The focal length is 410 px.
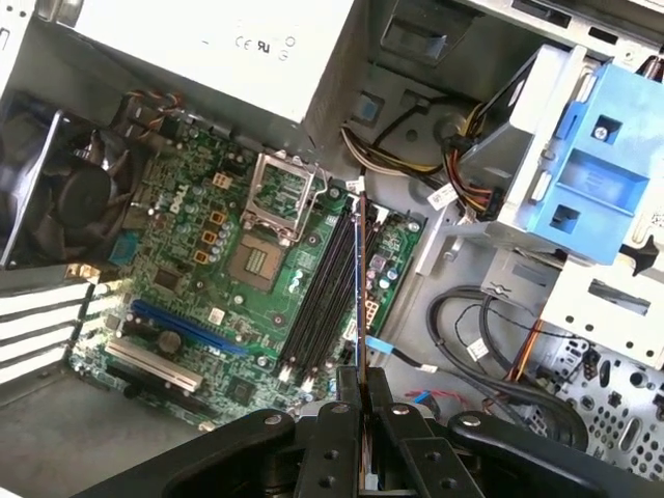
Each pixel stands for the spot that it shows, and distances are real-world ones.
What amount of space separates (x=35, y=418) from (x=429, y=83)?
402 millimetres

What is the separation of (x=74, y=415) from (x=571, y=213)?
14.67 inches

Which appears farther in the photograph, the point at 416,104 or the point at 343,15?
the point at 416,104

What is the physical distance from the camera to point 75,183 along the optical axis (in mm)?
246

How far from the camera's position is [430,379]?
0.358 meters

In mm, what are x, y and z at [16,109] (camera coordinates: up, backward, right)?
(75, -210, -164)

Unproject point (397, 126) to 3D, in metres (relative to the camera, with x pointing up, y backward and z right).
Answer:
(0.108, -0.347, 0.055)

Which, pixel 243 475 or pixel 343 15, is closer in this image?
pixel 243 475

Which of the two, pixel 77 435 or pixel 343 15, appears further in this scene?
pixel 77 435

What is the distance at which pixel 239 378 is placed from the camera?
0.356m

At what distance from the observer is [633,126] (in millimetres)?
180

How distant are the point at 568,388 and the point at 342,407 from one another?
0.277 m

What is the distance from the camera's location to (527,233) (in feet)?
0.629

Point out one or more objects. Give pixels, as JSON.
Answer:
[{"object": "ram", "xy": [360, 270]}]

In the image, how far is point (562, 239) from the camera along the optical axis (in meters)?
0.184

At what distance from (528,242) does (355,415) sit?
0.476 feet

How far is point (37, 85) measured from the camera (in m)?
0.218

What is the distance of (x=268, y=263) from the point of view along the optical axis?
35.0cm
